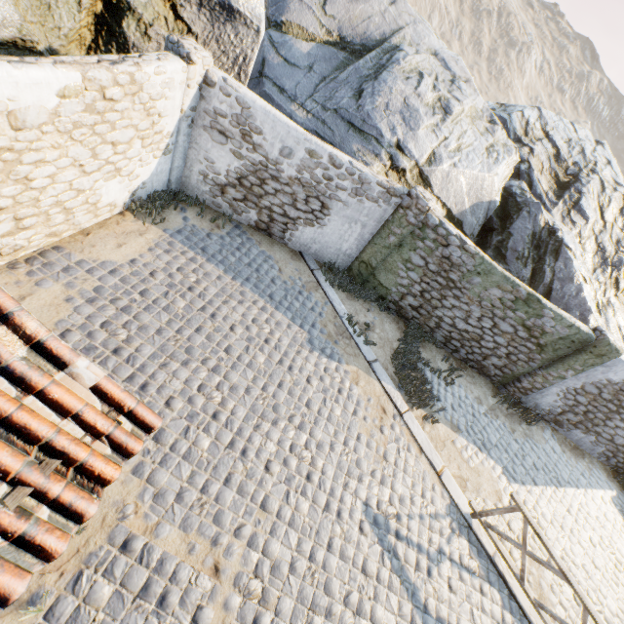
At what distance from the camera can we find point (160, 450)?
477cm

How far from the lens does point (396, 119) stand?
28.7 feet

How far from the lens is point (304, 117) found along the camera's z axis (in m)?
8.32

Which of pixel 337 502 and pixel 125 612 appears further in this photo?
pixel 337 502

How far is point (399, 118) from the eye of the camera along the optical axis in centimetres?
877

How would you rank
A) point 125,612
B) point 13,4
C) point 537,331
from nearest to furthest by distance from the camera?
point 125,612 → point 13,4 → point 537,331

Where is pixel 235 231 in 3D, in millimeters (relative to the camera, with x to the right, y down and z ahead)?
(-2110, -2218, 8602)

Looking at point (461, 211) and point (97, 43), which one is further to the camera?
point (461, 211)

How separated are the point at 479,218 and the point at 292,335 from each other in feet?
26.2

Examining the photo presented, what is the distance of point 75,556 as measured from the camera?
373 centimetres

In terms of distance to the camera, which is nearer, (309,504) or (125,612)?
(125,612)

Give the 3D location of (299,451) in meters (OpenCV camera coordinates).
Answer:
(-0.23, 2.60, 5.80)

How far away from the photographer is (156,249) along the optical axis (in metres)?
6.97

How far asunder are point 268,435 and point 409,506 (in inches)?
126

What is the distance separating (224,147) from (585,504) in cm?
1371

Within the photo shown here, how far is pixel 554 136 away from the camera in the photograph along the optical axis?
1479cm

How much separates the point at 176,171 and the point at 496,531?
10.9 metres

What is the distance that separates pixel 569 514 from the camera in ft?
27.2

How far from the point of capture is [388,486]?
6.25 metres

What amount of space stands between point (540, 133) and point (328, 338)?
15.0 meters

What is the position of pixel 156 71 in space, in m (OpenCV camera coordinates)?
(-2.79, -4.31, 5.59)

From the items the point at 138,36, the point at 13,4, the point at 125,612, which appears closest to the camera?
the point at 125,612

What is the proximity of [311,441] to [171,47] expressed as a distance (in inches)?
321
